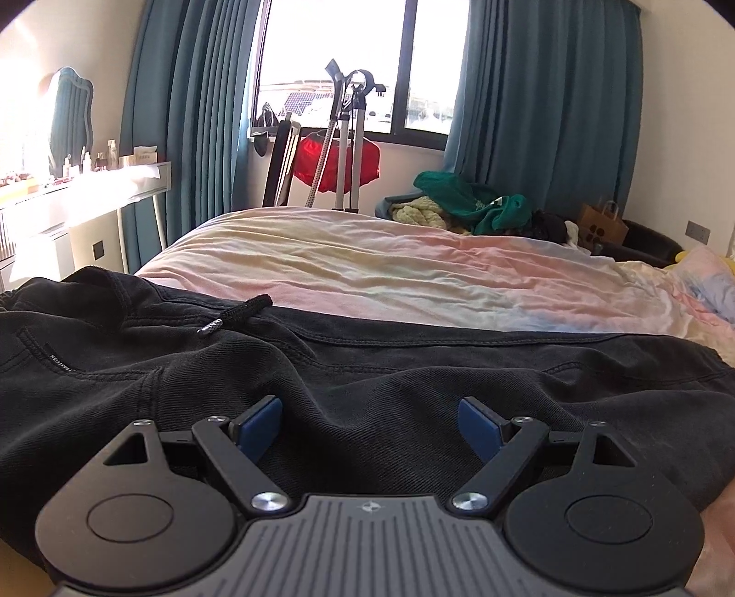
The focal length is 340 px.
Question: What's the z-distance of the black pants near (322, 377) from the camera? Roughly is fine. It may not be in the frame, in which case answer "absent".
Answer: 229 mm

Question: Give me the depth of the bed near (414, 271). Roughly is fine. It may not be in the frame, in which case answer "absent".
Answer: 520 mm

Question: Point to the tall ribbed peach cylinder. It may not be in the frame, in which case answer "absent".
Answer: absent

